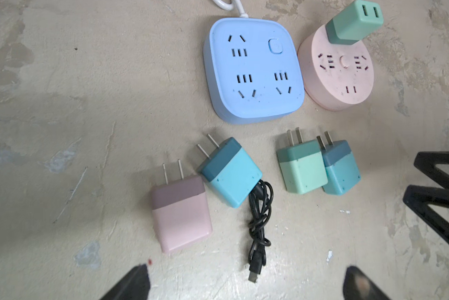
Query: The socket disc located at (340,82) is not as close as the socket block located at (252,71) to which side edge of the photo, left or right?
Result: left
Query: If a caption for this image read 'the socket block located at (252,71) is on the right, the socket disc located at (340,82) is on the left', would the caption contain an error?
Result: yes
